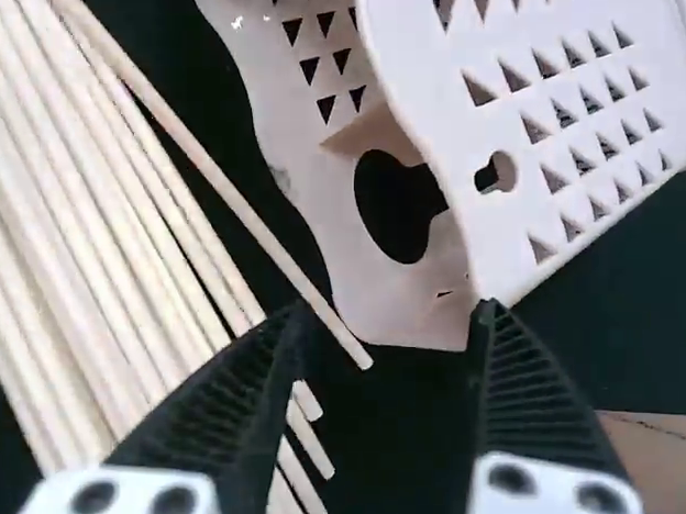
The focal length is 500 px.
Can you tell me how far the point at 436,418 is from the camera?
0.202 m

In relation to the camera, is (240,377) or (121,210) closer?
(240,377)

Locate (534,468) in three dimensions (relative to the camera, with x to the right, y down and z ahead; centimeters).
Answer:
(2.9, 3.2, 7.7)

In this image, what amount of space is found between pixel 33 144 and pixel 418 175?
140mm

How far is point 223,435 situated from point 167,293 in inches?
2.90

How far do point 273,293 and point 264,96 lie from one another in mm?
71

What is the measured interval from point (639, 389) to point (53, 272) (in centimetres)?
28.0

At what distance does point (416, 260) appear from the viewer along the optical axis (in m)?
0.206

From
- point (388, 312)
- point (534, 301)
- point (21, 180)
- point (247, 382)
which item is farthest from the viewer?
point (534, 301)

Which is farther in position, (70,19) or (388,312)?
(388,312)

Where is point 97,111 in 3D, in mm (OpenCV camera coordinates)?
(-74, -44, 149)

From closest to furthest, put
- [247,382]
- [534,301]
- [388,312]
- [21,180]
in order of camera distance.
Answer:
[247,382] → [21,180] → [388,312] → [534,301]

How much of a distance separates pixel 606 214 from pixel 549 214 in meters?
0.034

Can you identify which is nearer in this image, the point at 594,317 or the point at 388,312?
the point at 388,312

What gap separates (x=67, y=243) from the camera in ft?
0.464

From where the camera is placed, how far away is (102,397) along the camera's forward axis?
0.463 ft

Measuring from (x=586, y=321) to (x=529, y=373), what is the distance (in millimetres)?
176

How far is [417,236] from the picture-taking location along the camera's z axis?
0.209 meters

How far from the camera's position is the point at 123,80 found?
15.6cm

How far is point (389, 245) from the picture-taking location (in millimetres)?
201

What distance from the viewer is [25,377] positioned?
0.439 ft

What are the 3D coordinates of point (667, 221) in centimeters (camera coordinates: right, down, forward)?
(19.4, -2.1, 30.0)

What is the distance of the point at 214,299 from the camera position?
16.1 centimetres
